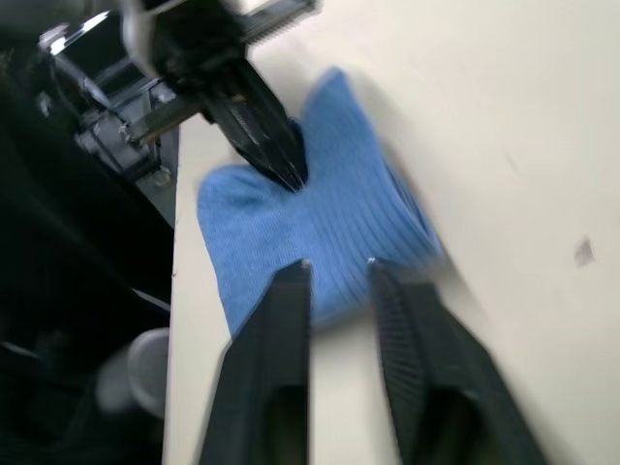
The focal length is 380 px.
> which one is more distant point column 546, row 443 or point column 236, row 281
Point column 236, row 281.
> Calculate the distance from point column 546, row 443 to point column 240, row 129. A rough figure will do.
17 centimetres.
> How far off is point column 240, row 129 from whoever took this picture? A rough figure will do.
19 centimetres.
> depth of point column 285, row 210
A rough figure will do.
18 centimetres.
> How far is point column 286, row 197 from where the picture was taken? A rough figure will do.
18 centimetres.
